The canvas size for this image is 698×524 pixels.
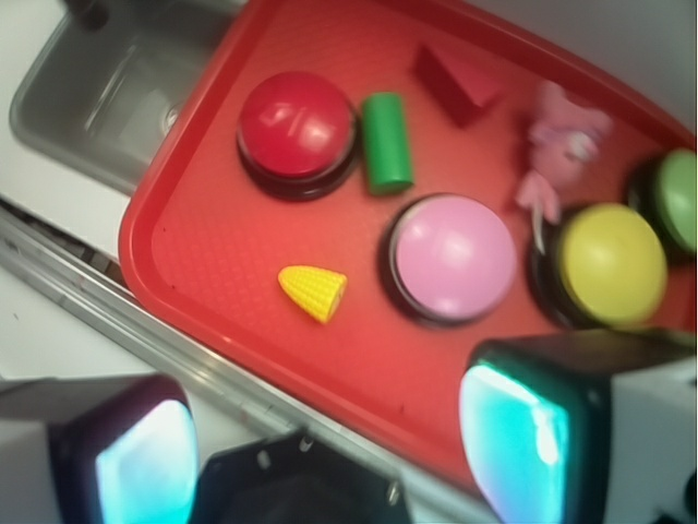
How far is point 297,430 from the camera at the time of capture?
0.23m

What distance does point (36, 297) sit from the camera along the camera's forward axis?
0.25 m

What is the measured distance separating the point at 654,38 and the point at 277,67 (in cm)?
27.1

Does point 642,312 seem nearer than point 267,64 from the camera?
Yes

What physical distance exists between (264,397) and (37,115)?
0.955 feet

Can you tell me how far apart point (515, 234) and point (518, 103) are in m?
0.10

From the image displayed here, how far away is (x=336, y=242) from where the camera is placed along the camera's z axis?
25.0cm

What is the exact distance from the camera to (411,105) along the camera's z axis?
26.3 cm

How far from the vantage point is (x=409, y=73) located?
0.874 ft

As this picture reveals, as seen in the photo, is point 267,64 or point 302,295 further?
point 267,64

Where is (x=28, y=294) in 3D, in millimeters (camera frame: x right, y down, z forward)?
(-223, 20, 249)

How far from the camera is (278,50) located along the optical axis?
27.1 cm

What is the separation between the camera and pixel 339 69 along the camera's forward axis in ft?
0.88

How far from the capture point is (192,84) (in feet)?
0.90

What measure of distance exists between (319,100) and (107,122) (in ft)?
0.58

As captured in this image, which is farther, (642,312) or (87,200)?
(87,200)

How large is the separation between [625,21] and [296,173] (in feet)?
0.82

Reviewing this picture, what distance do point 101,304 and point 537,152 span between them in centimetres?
31.2

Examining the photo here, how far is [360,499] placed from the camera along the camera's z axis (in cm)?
20.3

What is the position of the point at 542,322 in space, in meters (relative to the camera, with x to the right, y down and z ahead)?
(0.144, 0.038, 0.240)

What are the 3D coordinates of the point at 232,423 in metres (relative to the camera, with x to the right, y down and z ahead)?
(-0.065, 0.103, 0.234)
